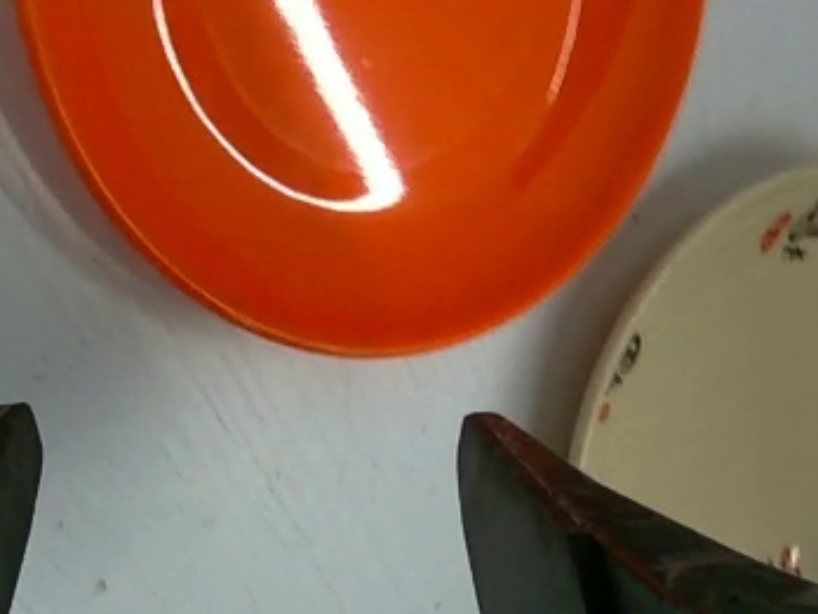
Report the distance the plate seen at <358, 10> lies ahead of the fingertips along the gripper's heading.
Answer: ~8.0 cm
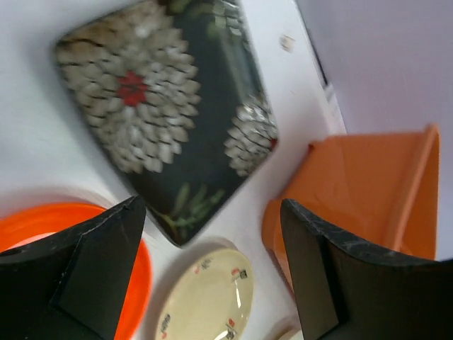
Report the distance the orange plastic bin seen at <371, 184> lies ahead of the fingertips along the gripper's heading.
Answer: ~11.2 cm
